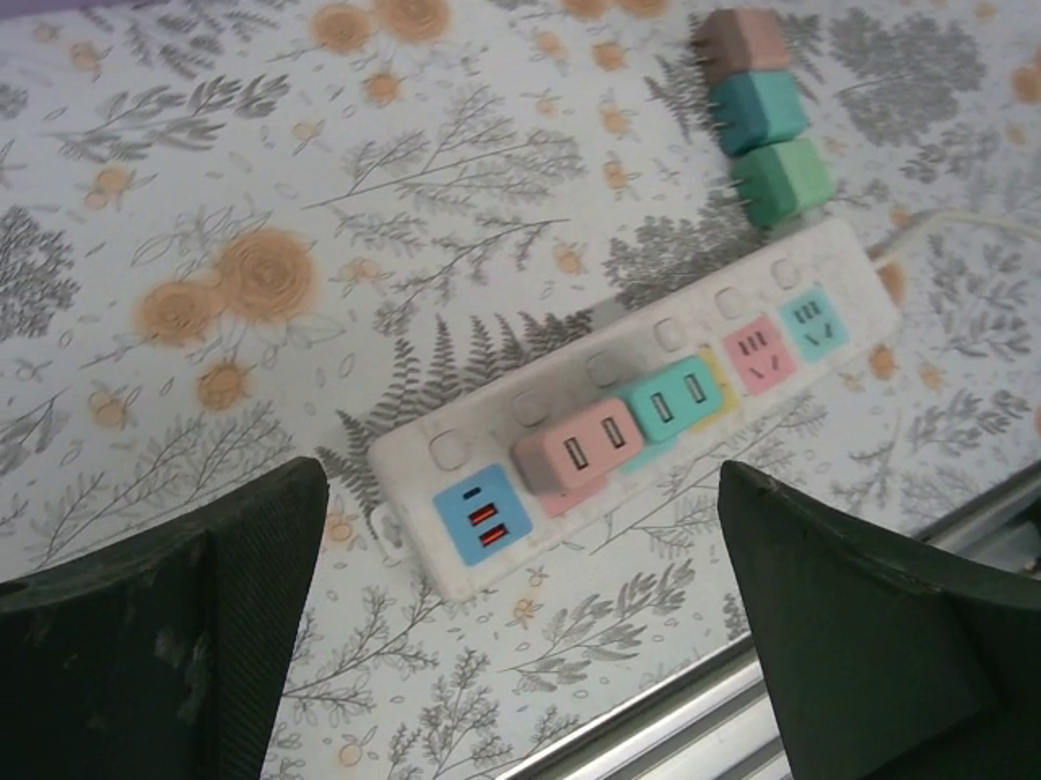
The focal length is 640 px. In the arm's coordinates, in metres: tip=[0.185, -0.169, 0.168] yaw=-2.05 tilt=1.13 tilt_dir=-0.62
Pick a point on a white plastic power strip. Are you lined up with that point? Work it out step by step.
White plastic power strip: pixel (410, 485)
Where the gripper would land if lowered straight down: (431, 505)
Gap right in the image ≈ -0.009 m
Gap up in the image ≈ 0.008 m
Image right, in the arm's axes = (cos(yaw), sin(yaw)) = (cos(-2.05), sin(-2.05)) = (-0.461, -0.887)
Image up, in the arm's axes = (-sin(yaw), cos(yaw)) = (0.887, -0.461)
Move = gap right × image right + gap up × image up = -0.009 × (-0.461, -0.887) + 0.008 × (0.887, -0.461) = (0.011, 0.004) m
New position = tip + move = (0.185, -0.169) + (0.011, 0.004) = (0.196, -0.165) m
Distance to move = √(0.011² + 0.004²) = 0.012 m
Lined up (within 0.02 m)? 0.012 < 0.02, so yes
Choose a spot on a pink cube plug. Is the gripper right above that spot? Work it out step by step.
Pink cube plug: pixel (573, 457)
Where the gripper would land if lowered straight down: (431, 505)
Gap right in the image ≈ 0.047 m
Gap up in the image ≈ 0.016 m
Image right, in the arm's axes = (cos(yaw), sin(yaw)) = (cos(-2.05), sin(-2.05)) = (-0.461, -0.887)
Image up, in the arm's axes = (-sin(yaw), cos(yaw)) = (0.887, -0.461)
Move = gap right × image right + gap up × image up = 0.047 × (-0.461, -0.887) + 0.016 × (0.887, -0.461) = (-0.007, -0.049) m
New position = tip + move = (0.185, -0.169) + (-0.007, -0.049) = (0.178, -0.218) m
Distance to move = √((-0.007)² + (-0.049)²) = 0.049 m
Lined up (within 0.02 m)? 0.049 ≥ 0.02, so no
